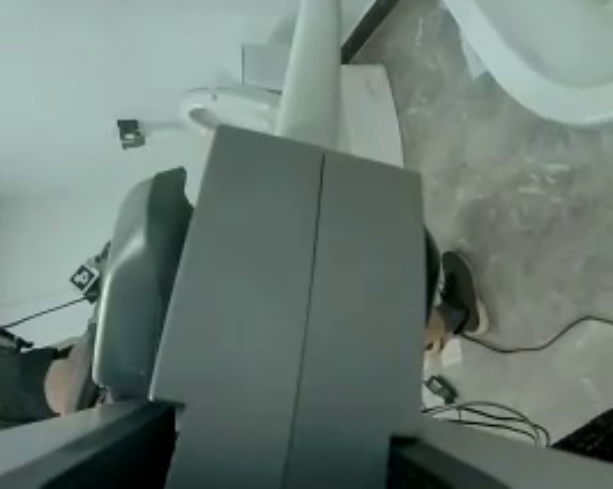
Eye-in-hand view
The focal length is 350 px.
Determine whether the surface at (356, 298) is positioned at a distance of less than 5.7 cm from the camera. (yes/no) no
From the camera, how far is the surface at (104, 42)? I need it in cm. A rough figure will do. 112
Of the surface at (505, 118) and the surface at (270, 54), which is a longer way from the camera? surface at (270, 54)
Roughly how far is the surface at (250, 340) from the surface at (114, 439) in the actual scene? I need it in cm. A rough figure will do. 4
